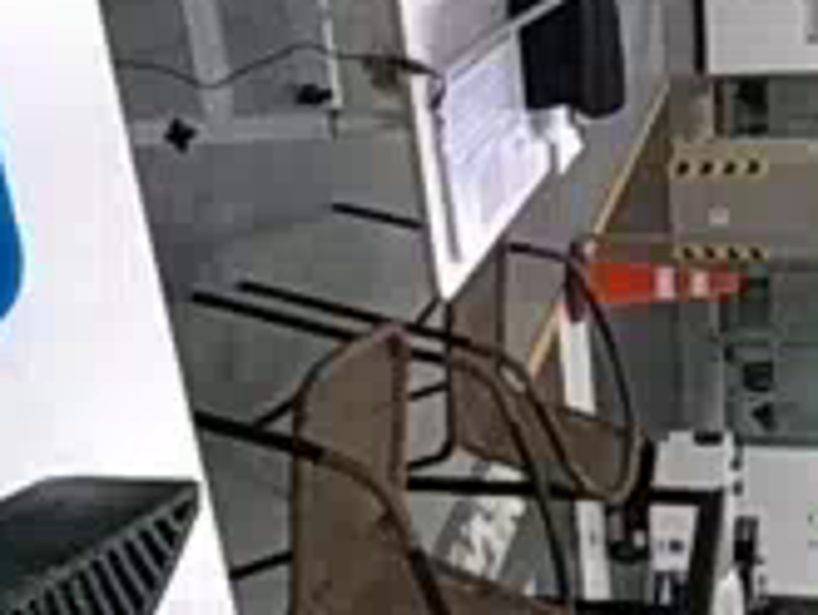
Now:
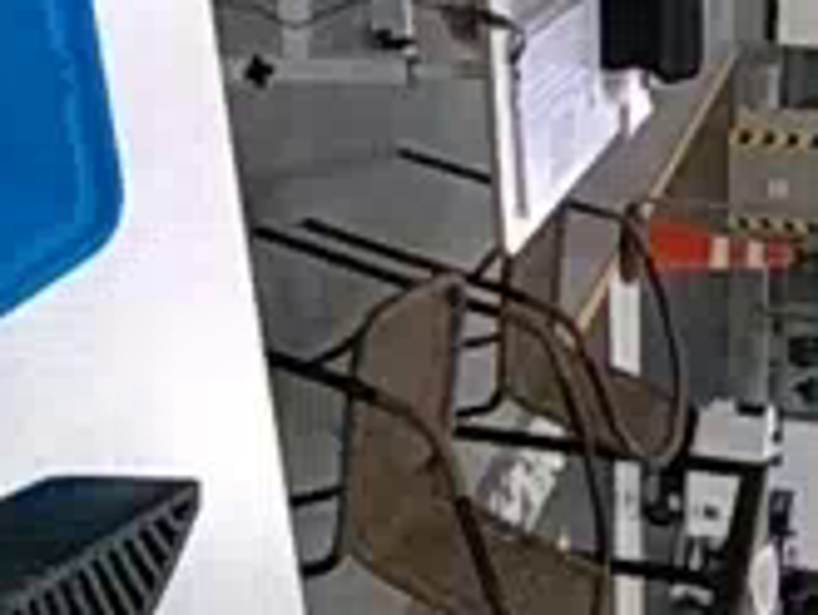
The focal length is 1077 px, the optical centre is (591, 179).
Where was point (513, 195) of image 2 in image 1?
[444, 240]
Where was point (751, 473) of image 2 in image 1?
[706, 501]
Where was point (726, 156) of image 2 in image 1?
[665, 188]
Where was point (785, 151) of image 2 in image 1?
[723, 179]
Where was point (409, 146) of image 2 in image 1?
[336, 198]
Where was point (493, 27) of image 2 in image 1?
[412, 74]
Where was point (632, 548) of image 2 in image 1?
[599, 588]
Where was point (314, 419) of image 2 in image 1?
[258, 483]
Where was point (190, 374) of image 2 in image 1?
[112, 442]
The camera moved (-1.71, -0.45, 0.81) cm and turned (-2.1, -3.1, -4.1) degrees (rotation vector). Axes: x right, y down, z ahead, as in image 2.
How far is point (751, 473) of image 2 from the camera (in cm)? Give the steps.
In image 1: (706, 501)
Lens distortion: small
With the camera's turn undone = (706, 501) rotated by (2.1, 3.1, 4.1) degrees = (742, 470)
Parallax in x = 742 - 751 = -9 px, too small to triangulate
Estimated depth ≈ 234.4 cm
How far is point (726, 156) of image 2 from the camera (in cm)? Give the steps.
In image 1: (665, 188)
Lens distortion: small
With the camera's turn undone = (665, 188) rotated by (2.1, 3.1, 4.1) degrees = (724, 156)
Parallax in x = 724 - 726 = -2 px, too small to triangulate
Estimated depth ≈ 854.5 cm
